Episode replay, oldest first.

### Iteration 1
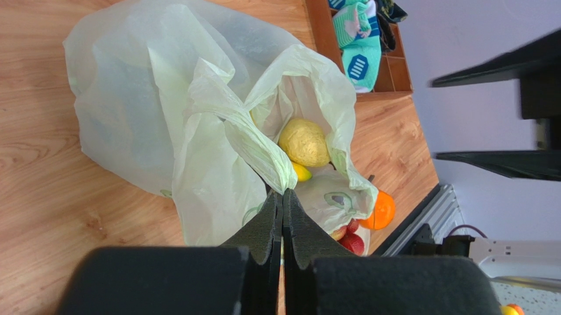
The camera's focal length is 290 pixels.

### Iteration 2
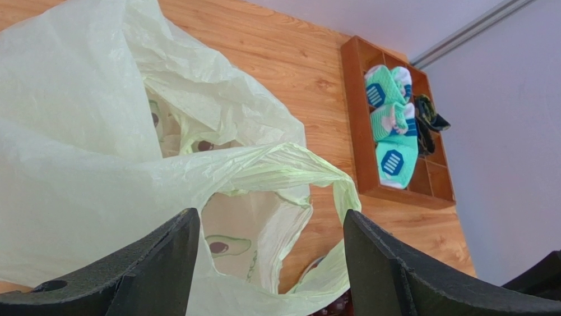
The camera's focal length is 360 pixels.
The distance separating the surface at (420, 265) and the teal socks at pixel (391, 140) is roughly twenty-six inches.
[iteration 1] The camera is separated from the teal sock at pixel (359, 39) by twenty-three inches.
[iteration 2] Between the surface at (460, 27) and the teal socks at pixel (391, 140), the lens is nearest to the teal socks at pixel (391, 140).
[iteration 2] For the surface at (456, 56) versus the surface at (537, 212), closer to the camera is the surface at (537, 212).
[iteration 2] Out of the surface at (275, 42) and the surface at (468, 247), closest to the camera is the surface at (275, 42).
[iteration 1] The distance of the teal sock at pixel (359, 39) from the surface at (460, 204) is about twenty-four inches.
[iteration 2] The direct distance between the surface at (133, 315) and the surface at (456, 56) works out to forty-two inches.
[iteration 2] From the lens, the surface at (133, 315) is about three inches away.
